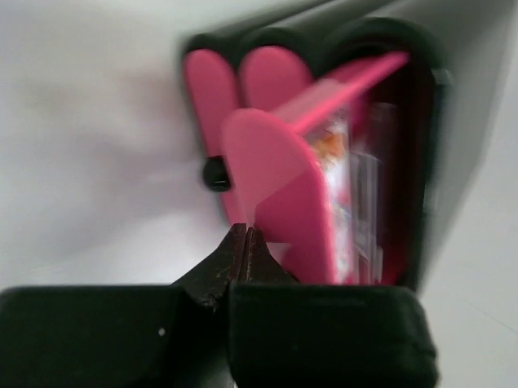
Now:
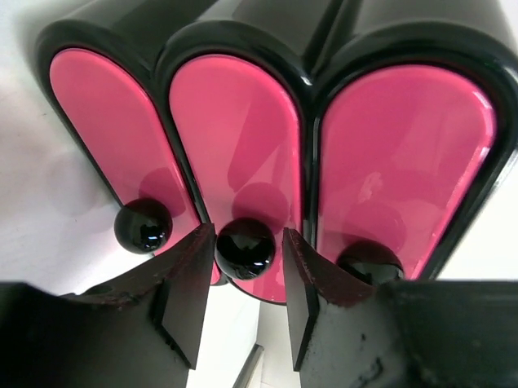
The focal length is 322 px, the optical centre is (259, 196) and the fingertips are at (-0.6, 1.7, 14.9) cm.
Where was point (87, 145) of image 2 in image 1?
[200, 117]
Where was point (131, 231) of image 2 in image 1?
[209, 177]
